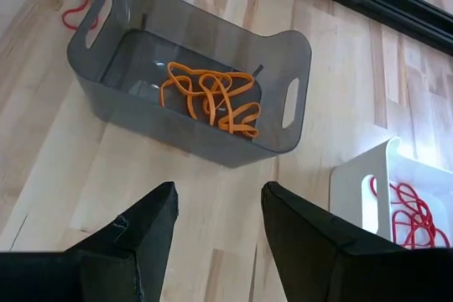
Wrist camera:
offset from gripper axis to the dark translucent basket at 157,32: 5.8 cm to the left, then 7.1 cm up.
tool tip to the dark translucent basket at 157,32 along axis: 24.5 cm.
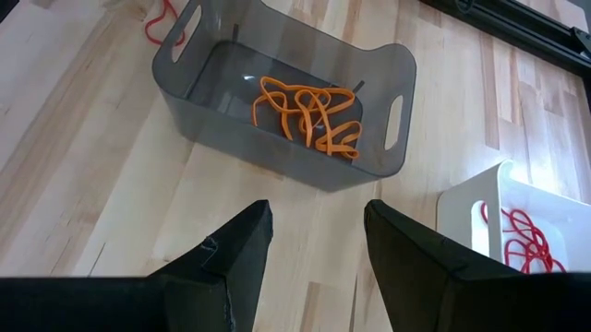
offset from gripper axis to the dark translucent basket at 249,44: 5.9 cm to the left, then 6.2 cm up.
tool tip to the white basket at 559,215 along axis: 20.2 cm.
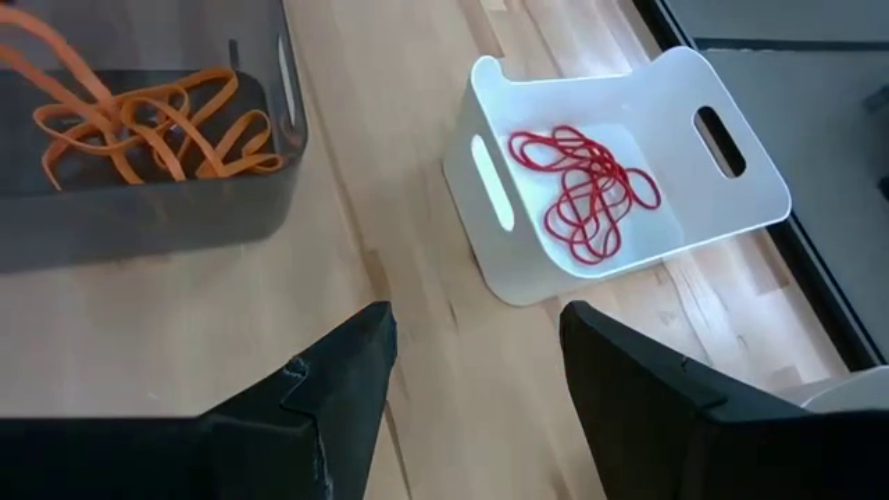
offset from gripper axis to the dark translucent basket at 146,42: 19.1 cm to the left, then 7.7 cm up.
tool tip to the white basket at 631,110 along axis: 28.2 cm.
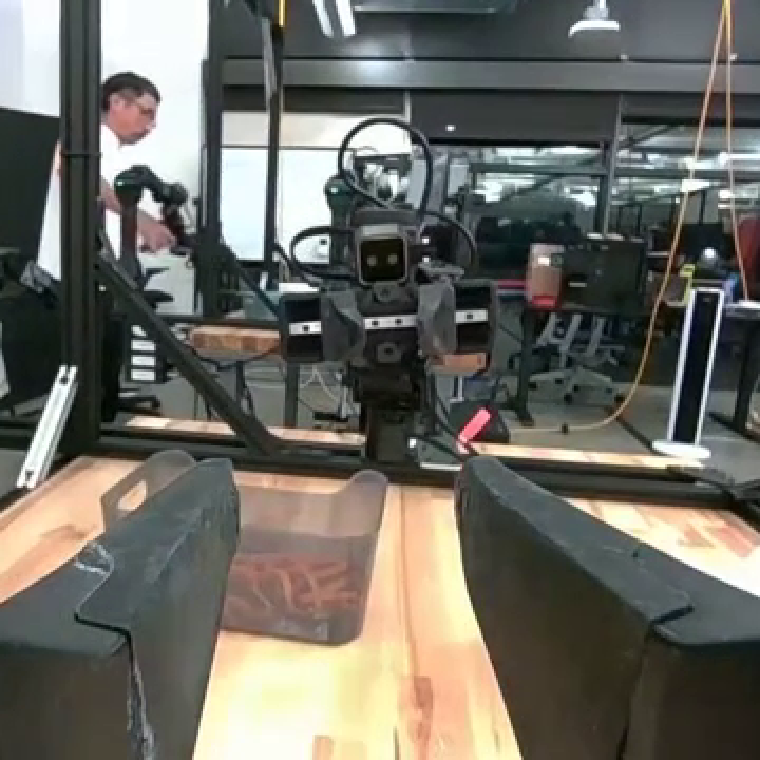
offset from gripper axis to the dark translucent basket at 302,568: 0.5 cm to the left, then 22.6 cm down.
tool tip to the dark translucent basket along axis: 28.9 cm.
